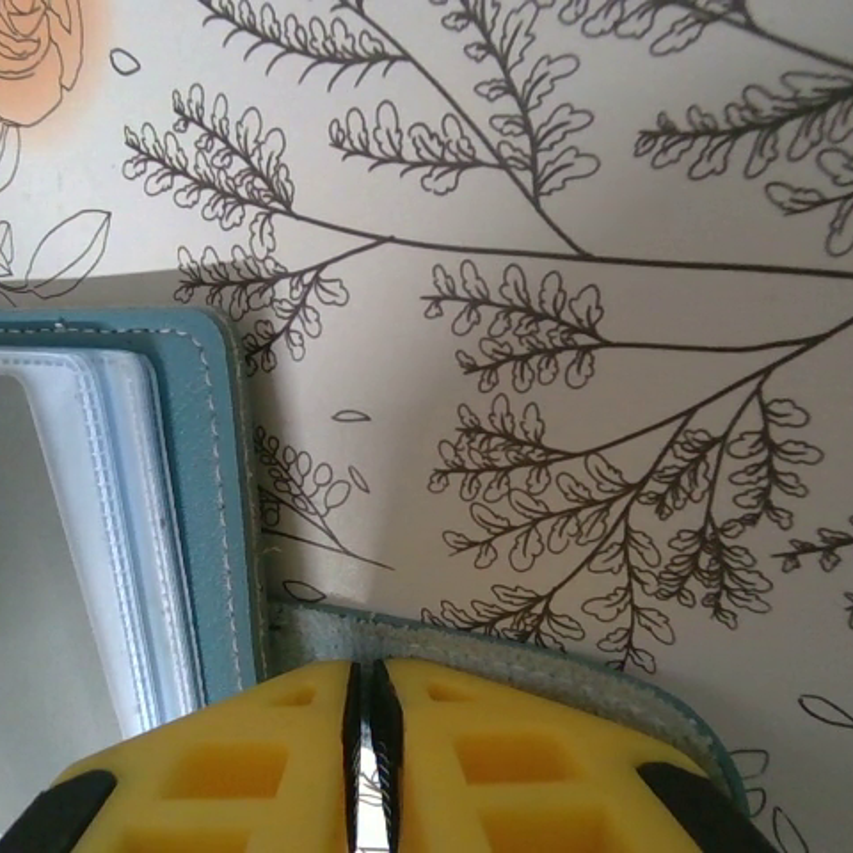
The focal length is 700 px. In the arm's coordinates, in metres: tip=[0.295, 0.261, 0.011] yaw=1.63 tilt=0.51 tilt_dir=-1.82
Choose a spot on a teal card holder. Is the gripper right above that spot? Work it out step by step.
Teal card holder: at (210, 498)
Spot straight below the gripper: (378, 685)
Offset right in the picture ≈ -0.019 m
Offset up in the picture ≈ 0.027 m
Picture right, in the arm's axes = (cos(yaw), sin(yaw)) = (cos(1.63), sin(1.63)) = (-0.059, 0.998)
Picture up, in the arm's axes = (-sin(yaw), cos(yaw)) = (-0.998, -0.059)
Move = offset right · picture right + offset up · picture up = -0.019 · (-0.059, 0.998) + 0.027 · (-0.998, -0.059) = (-0.026, -0.021) m
Target = tip + move = (0.295, 0.261) + (-0.026, -0.021) = (0.269, 0.240) m
Distance to move = √((-0.026)² + (-0.021)²) = 0.033 m
Lined up (within 0.02 m)? 0.033 ≥ 0.02, so no
